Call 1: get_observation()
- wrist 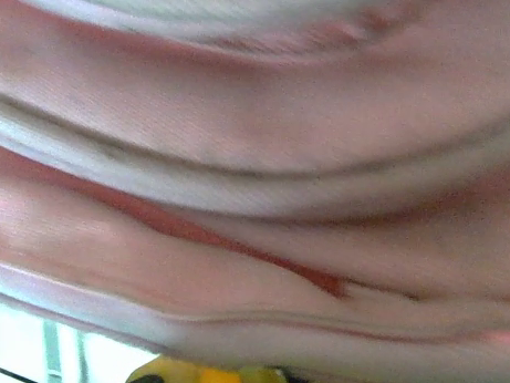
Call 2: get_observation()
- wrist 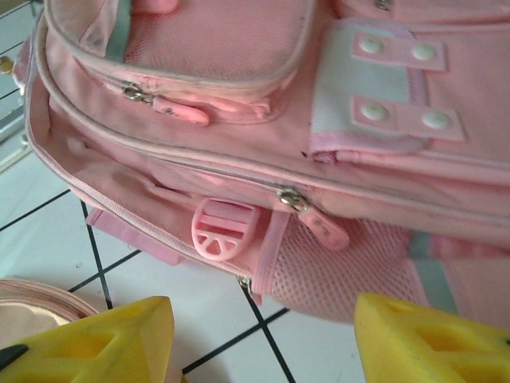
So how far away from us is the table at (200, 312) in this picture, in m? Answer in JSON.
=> {"estimate_m": 0.224}
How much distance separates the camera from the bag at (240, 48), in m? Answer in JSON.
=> {"estimate_m": 0.171}
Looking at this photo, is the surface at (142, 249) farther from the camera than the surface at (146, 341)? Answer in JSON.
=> {"estimate": true}
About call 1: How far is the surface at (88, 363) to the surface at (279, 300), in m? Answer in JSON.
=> {"estimate_m": 0.229}
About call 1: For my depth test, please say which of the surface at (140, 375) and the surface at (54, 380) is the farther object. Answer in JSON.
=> {"estimate": "surface at (54, 380)"}
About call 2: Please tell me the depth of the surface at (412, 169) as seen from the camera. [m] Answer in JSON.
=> {"estimate_m": 0.165}
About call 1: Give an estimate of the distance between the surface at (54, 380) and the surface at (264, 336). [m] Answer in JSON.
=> {"estimate_m": 0.237}
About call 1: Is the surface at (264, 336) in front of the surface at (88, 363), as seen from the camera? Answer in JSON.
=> {"estimate": true}
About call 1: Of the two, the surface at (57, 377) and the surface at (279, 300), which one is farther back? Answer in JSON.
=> {"estimate": "surface at (57, 377)"}
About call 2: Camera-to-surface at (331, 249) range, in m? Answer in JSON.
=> {"estimate_m": 0.161}
